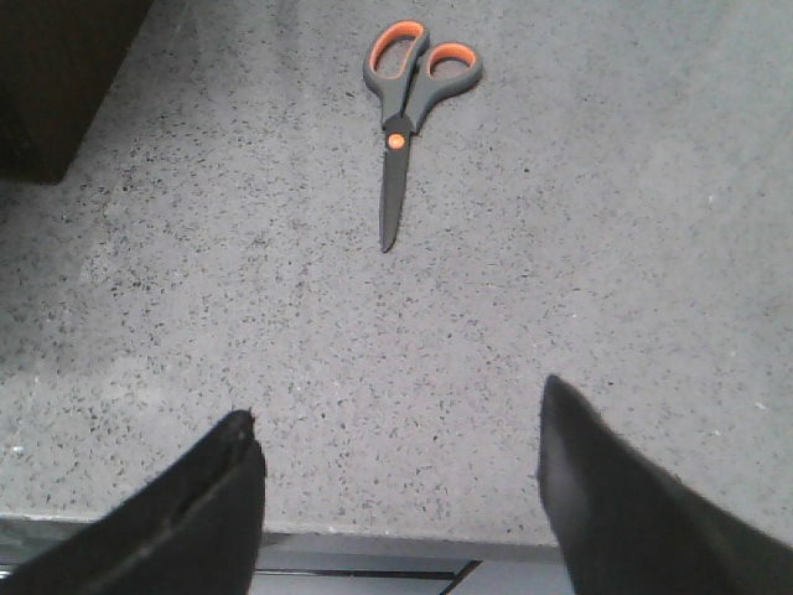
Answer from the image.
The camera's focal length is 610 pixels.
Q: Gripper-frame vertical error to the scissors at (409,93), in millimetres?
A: 47 up
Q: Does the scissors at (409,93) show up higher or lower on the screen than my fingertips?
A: higher
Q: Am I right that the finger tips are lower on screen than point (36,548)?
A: no
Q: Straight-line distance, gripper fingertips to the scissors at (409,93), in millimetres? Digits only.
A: 322
